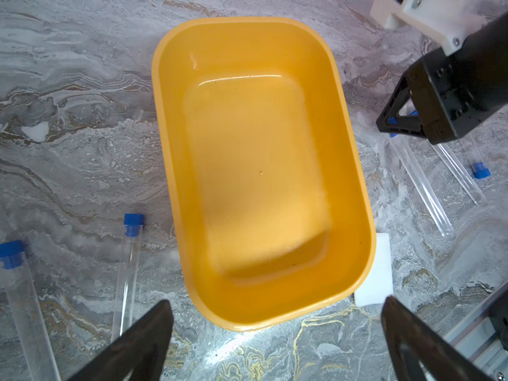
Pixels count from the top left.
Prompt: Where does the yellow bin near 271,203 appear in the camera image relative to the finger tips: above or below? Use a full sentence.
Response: In the camera image, the yellow bin near 271,203 is above the finger tips.

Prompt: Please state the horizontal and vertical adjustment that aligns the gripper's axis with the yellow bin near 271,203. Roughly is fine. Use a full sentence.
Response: It's 1 centimetre left and 4 centimetres down in the gripper's frame.

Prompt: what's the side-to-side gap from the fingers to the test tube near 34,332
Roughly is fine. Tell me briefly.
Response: 21 centimetres left, roughly.

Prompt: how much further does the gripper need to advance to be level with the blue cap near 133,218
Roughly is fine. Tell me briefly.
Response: Looks like 10 centimetres.

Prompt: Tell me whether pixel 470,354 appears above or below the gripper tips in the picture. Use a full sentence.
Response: In the picture, pixel 470,354 is below the gripper tips.

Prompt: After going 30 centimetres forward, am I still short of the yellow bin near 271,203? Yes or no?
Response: no

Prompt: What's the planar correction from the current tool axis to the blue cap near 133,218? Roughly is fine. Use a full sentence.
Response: It's 14 centimetres left and 3 centimetres down in the gripper's frame.

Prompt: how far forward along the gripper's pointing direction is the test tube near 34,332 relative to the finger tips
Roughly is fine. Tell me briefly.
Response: The test tube near 34,332 is 5 centimetres ahead.

